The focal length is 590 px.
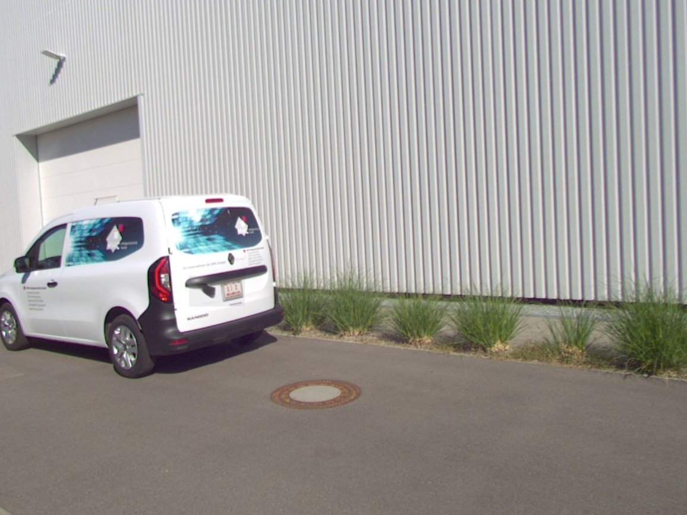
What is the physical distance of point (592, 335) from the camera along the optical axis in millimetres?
5627

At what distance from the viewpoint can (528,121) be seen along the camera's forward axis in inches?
320

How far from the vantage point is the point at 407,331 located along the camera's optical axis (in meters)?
6.66

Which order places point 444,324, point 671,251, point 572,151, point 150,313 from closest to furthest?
1. point 150,313
2. point 444,324
3. point 671,251
4. point 572,151

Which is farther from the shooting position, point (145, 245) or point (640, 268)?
point (640, 268)

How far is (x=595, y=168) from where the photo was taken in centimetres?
774

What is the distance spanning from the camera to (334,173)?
10.0m

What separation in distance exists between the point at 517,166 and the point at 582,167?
789mm

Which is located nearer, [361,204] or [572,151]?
[572,151]

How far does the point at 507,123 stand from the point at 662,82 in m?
1.79

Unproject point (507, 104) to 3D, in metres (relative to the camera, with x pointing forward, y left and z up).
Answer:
(8.26, -2.19, 2.01)

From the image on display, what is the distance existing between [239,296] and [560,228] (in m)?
4.42

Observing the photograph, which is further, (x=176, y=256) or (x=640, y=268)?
(x=640, y=268)

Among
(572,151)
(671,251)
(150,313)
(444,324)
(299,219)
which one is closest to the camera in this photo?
(150,313)

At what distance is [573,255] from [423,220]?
7.09 ft

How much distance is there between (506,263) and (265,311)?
12.4 feet

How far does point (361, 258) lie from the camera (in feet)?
32.3

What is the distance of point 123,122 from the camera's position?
47.5 feet

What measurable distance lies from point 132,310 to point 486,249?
5006 millimetres

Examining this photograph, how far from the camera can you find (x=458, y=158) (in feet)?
28.7

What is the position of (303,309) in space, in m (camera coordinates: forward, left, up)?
(7.43, 0.52, -0.63)

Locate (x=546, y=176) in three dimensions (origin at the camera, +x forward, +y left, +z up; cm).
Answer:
(809, -262, 104)

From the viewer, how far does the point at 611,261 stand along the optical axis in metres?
7.73
